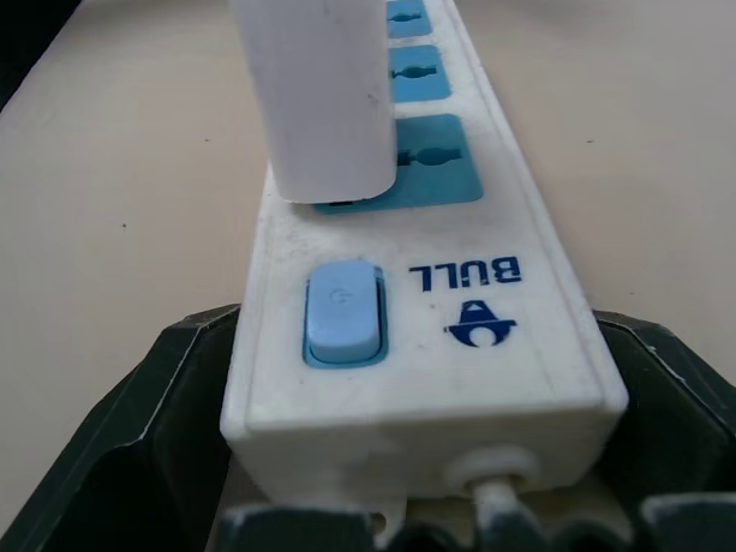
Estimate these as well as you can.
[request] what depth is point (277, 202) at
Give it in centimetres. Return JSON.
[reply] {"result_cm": 9.1}
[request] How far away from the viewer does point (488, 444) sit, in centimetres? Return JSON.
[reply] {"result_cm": 6.5}
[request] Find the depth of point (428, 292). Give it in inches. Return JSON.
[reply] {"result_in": 2.9}
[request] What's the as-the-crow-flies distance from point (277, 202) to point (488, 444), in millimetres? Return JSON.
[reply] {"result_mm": 57}
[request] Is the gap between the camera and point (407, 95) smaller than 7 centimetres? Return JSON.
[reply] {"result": false}
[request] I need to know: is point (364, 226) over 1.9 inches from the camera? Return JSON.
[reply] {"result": true}
